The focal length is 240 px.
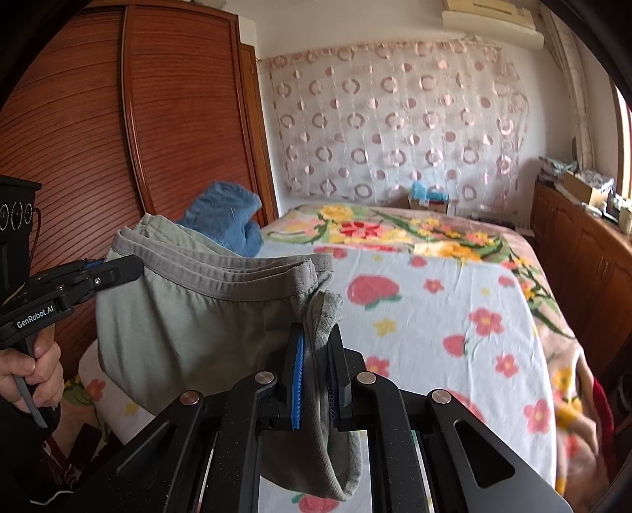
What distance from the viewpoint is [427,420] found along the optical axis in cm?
6.0

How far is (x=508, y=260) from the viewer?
82.7 cm

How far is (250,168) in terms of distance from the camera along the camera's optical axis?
128.6cm

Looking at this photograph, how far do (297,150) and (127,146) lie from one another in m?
1.696

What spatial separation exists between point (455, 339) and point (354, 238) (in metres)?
0.927

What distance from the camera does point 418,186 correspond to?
179.5 cm

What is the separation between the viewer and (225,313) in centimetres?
15.8

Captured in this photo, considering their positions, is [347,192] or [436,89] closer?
[436,89]

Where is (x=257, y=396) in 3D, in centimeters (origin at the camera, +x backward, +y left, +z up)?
(-6.9, 1.8, -4.0)

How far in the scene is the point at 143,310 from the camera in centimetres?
15.0

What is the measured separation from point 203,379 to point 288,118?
2336 mm

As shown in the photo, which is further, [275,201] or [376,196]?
[275,201]

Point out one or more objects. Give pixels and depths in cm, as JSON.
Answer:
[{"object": "bed", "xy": [435, 316], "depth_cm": 30.2}]

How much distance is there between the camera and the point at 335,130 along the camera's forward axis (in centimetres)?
185.4

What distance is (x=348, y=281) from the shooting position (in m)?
0.393

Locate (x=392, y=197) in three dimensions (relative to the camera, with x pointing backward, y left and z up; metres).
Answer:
(-1.972, -0.683, 0.631)

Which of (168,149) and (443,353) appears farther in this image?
(168,149)

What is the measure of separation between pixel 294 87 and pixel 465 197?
175.5 cm
